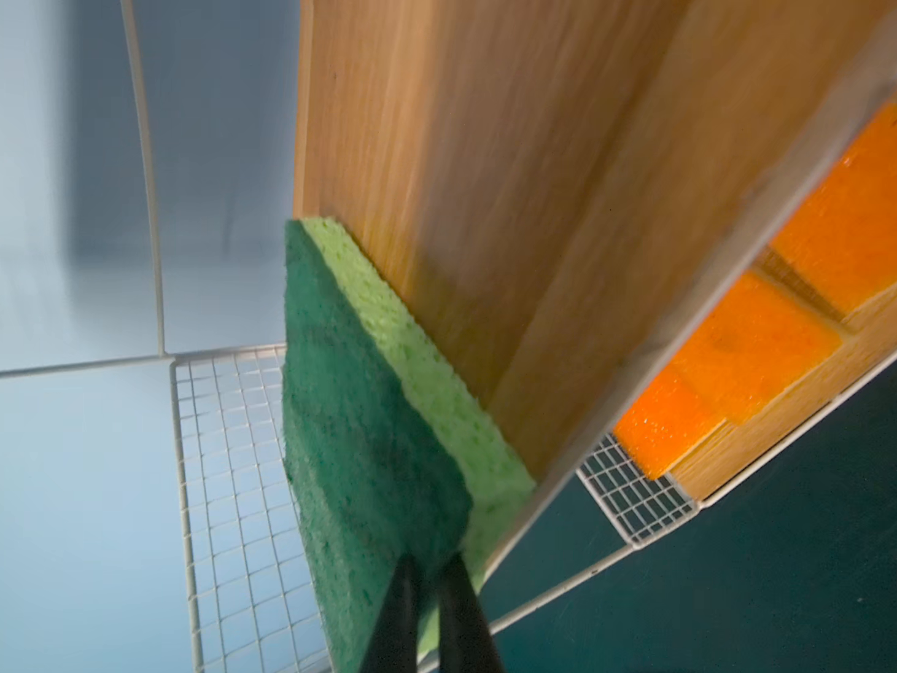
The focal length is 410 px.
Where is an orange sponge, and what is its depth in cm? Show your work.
Pixel: (668, 420)
Endpoints: (632, 457), (695, 393)
Size in the image = sqrt((695 - 632)**2 + (457 - 393)**2) = 90 px
Actual size ~ 6.2 cm
Depth = focal length * actual size / size in the image = 410 * 6.2 / 90 = 28.2 cm
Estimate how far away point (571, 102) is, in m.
0.06
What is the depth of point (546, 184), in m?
0.07
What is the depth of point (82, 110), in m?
0.25
